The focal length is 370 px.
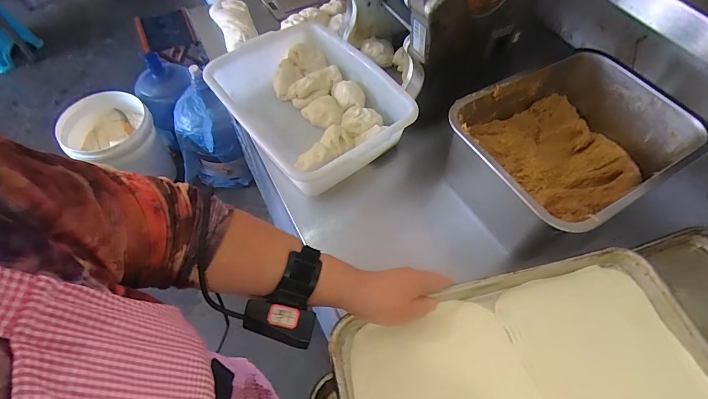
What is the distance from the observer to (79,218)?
0.783ft

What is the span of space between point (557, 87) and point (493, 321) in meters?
0.526

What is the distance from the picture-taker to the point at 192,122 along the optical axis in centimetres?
128.5

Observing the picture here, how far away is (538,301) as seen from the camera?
449mm

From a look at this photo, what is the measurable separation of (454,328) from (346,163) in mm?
292

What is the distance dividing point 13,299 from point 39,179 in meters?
0.079

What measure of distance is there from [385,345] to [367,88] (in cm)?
51.9

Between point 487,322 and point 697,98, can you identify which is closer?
point 487,322

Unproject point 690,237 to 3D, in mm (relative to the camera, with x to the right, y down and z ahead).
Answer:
(476, 54, 520)

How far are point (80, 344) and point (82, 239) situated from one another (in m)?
0.069

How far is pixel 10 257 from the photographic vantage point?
191mm

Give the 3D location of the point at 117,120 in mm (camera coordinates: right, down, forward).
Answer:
(-886, -297, 1377)

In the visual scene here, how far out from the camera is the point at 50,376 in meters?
0.182

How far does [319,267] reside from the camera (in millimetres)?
386

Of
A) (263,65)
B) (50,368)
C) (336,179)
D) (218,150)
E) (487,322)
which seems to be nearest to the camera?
(50,368)

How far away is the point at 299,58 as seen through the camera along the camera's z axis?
781 millimetres

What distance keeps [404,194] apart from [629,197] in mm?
344

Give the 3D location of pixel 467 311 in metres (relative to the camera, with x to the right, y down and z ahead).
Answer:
(0.135, 0.133, 0.436)

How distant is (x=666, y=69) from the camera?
2.570 ft

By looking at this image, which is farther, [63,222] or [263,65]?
[263,65]

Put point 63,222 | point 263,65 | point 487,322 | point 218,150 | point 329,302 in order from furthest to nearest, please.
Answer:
1. point 218,150
2. point 263,65
3. point 487,322
4. point 329,302
5. point 63,222

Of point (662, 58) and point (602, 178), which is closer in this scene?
point (602, 178)

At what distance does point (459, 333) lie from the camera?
0.423 m
